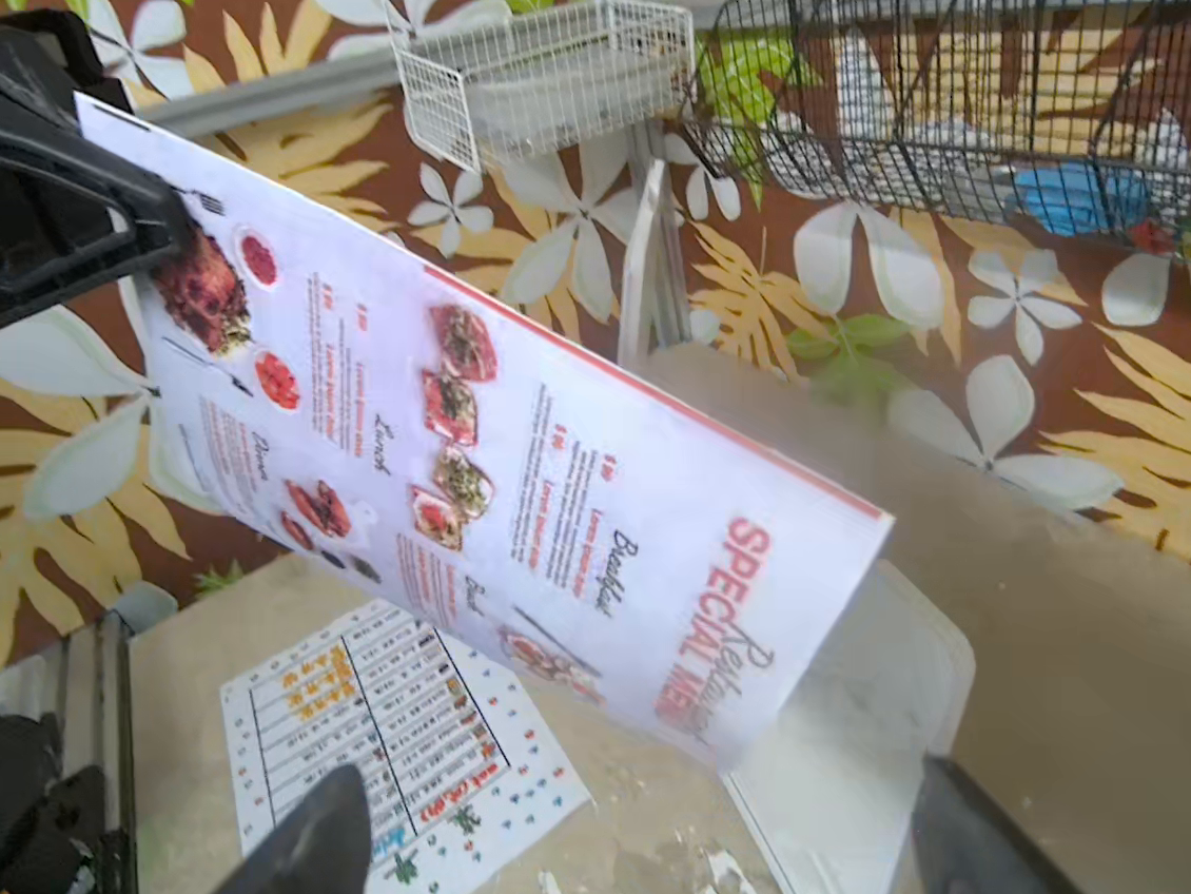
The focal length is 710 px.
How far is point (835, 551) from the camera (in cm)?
14.8
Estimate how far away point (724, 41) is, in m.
0.731
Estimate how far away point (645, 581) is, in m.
0.173
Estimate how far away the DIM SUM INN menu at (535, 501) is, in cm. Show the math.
Physical size ≈ 20.2 cm
Edge pixels: (138, 283), (813, 654)
Size in pixels = √((813 − 138)² + (654 − 283)²) = 770 px
Distance from the camera = focal length × physical size / size in pixels = 710 × 20.2 / 770 = 18.6 cm
